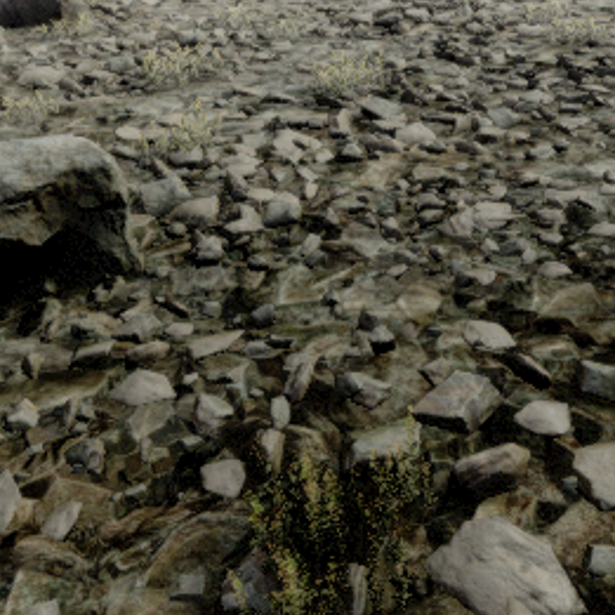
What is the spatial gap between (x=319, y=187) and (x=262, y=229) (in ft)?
1.43

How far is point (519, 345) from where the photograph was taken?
80.2 inches

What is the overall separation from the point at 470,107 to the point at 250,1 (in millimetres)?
4079

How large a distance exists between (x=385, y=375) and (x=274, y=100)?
8.37ft

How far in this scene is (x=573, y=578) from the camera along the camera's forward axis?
146cm

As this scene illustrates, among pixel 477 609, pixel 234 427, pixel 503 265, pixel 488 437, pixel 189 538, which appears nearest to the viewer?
pixel 477 609

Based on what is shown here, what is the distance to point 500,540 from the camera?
1506mm

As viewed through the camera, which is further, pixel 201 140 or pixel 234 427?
pixel 201 140

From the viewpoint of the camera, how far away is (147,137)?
378 cm

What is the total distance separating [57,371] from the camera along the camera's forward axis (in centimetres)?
220

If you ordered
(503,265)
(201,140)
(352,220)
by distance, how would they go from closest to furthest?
(503,265)
(352,220)
(201,140)

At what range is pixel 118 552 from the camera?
166 cm

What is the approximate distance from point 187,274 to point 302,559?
122cm

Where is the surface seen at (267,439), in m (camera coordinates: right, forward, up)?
(-0.08, 1.79, -0.27)

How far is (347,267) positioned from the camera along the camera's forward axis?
250cm

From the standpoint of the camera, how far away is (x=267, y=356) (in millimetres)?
2136

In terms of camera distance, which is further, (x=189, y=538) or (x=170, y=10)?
(x=170, y=10)

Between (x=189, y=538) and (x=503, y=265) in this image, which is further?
(x=503, y=265)

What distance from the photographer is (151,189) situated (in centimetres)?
305

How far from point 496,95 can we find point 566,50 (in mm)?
1078

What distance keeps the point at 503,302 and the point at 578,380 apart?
1.41 ft

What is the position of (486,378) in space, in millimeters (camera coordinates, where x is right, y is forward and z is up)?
(435, 1857, -156)

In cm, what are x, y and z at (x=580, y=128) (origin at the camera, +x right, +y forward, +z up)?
(129, 336, 84)
